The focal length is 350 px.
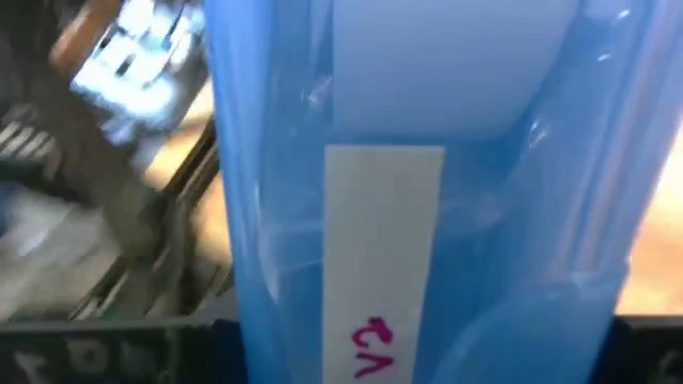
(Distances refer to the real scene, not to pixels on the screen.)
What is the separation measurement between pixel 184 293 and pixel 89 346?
1.008 feet

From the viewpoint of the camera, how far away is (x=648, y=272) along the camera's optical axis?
11.15 inches

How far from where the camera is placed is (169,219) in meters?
0.320

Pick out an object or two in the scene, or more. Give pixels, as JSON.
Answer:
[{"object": "box", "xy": [428, 160]}]

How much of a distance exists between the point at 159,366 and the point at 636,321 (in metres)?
0.051

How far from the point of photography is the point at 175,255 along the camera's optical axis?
0.313 meters

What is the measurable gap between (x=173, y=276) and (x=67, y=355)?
0.305 m

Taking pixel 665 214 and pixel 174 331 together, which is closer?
pixel 174 331

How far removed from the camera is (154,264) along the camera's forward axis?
30.3 cm

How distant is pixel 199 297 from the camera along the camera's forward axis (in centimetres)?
31.0

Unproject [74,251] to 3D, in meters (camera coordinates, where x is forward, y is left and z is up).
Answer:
(0.289, 0.223, -0.049)

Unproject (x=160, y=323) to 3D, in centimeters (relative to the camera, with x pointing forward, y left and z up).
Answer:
(3.6, 1.9, -1.4)

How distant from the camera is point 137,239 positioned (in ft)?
0.972

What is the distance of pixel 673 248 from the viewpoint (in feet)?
0.918

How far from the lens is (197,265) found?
316 mm
